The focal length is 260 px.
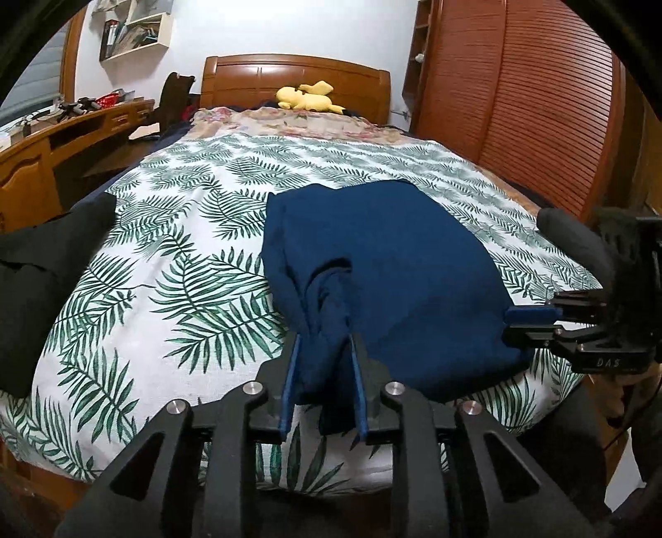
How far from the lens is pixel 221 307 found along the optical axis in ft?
0.647

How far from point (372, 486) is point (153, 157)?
36.07 inches

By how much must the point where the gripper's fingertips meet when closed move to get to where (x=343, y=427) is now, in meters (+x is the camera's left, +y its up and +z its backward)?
(-0.011, -0.053, -0.004)

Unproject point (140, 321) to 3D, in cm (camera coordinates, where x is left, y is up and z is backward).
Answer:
(15.0, -3.4, -16.8)

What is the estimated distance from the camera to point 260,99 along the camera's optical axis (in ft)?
4.753

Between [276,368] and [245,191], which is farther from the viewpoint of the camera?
[245,191]

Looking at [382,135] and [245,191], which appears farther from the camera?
[382,135]

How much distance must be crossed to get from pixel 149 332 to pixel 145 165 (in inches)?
25.10

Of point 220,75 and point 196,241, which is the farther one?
point 220,75

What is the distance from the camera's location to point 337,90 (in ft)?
5.078

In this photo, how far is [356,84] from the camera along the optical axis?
1557 mm

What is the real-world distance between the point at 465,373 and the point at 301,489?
0.127 meters

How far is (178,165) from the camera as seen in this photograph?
0.533 m

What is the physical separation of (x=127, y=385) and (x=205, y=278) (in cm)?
12.9

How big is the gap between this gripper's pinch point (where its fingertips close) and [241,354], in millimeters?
66

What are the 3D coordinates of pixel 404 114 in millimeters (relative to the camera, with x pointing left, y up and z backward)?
(-681, 1415, -1807)

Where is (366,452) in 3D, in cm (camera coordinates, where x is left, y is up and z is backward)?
(-2.6, -10.8, -13.3)

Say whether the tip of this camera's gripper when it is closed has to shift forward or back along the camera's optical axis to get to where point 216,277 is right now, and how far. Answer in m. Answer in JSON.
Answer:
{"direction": "forward", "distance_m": 0.102}

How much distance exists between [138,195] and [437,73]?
1.879m

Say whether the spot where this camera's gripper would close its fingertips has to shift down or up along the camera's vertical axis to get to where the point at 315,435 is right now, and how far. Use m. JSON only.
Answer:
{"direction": "down", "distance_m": 0.059}

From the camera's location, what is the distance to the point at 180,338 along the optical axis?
16.2cm

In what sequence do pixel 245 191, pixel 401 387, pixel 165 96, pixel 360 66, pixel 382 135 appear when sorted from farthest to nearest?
pixel 360 66 → pixel 382 135 → pixel 165 96 → pixel 245 191 → pixel 401 387

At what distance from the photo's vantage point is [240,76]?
52.44 inches

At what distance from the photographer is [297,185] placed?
47.9cm

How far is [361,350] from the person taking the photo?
0.335ft

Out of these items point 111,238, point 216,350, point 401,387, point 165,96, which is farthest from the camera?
point 165,96
